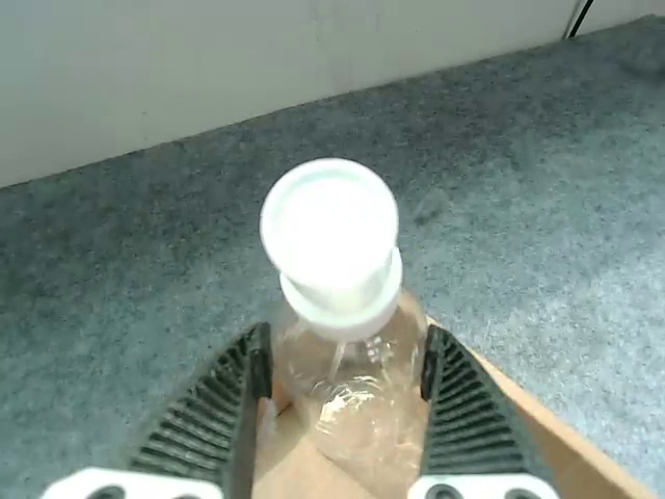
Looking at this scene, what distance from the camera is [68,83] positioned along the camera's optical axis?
250 mm

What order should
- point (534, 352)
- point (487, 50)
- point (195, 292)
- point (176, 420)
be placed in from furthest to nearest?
point (487, 50)
point (195, 292)
point (534, 352)
point (176, 420)

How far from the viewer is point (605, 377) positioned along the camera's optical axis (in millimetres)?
194

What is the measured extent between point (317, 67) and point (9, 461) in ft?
0.841

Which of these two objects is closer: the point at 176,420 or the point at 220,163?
the point at 176,420

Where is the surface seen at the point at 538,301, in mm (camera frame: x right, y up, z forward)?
(90, -24, 217)

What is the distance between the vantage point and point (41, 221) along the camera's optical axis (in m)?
0.257

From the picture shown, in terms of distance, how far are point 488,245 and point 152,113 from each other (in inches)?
8.19

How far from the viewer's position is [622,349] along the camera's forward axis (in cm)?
20.1

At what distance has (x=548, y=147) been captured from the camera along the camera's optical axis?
27.9 centimetres

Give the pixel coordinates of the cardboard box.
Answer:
(540, 438)

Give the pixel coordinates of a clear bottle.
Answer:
(338, 417)

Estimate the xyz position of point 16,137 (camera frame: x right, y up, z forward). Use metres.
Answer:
(-0.183, 0.063, 0.261)

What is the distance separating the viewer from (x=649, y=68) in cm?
32.0

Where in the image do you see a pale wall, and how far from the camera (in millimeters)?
(157, 61), 259 millimeters

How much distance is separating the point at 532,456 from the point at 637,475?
125 millimetres

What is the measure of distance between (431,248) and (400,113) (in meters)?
0.110

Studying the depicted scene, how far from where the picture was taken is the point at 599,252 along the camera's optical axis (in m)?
0.232

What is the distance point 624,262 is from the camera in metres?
0.228

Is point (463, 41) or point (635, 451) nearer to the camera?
point (635, 451)
